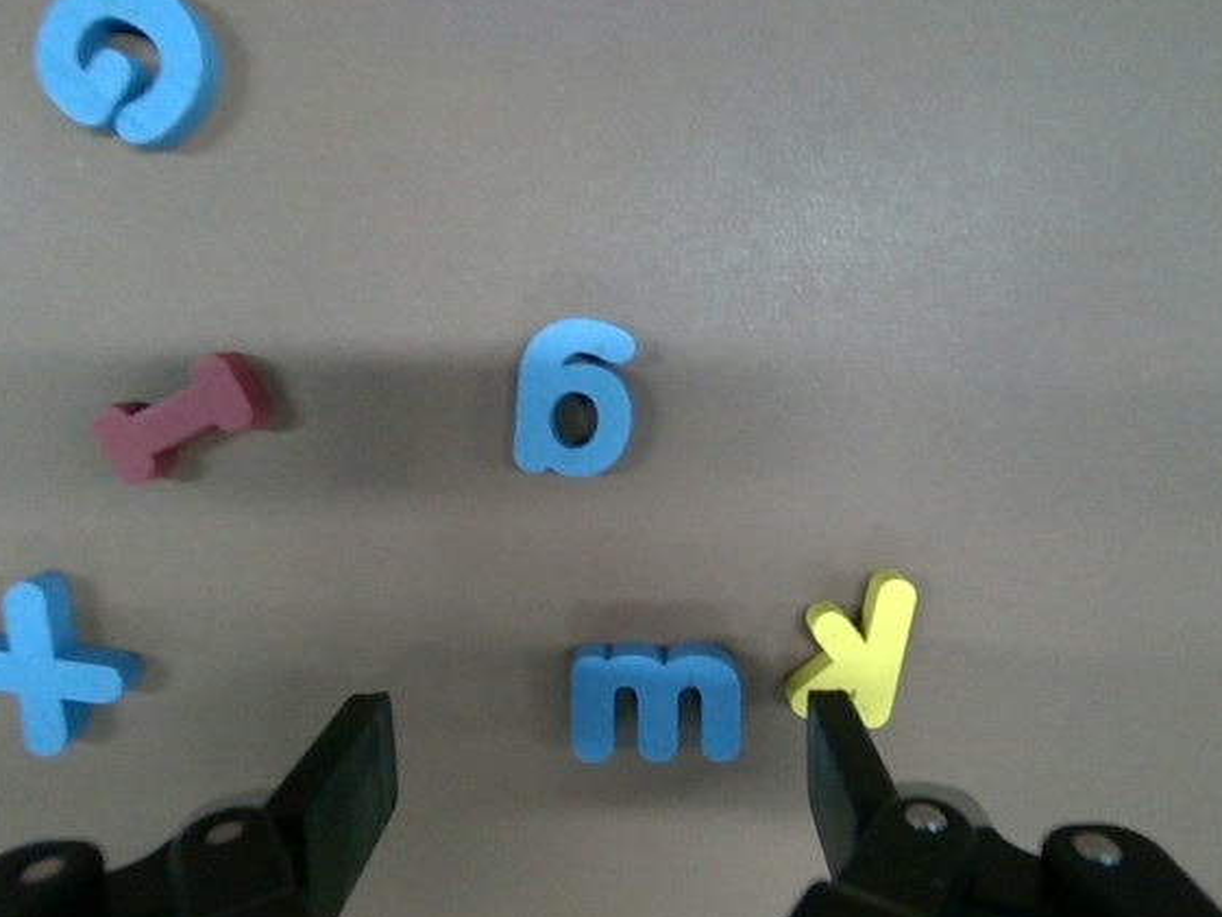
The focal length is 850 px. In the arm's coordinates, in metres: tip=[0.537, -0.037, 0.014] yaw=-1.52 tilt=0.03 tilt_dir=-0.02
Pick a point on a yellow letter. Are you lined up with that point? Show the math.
Yellow letter: pixel (859, 647)
Spot straight below the gripper: (604, 684)
Offset right in the image ≈ 0.054 m
Offset up in the image ≈ 0.007 m
Image right, in the arm's axes = (cos(yaw), sin(yaw)) = (cos(-1.52), sin(-1.52)) = (0.051, -0.999)
Image up, in the arm's axes = (-sin(yaw), cos(yaw)) = (0.999, 0.051)
Move = offset right × image right + offset up × image up = 0.054 × (0.051, -0.999) + 0.007 × (0.999, 0.051) = (0.010, -0.054) m
Goal = tip + move = (0.537, -0.037) + (0.010, -0.054) = (0.547, -0.091) m
Length of the move = √(0.010² + (-0.054)²) = 0.055 m
Lined up (within 0.02 m)? 0.055 ≥ 0.02, so no
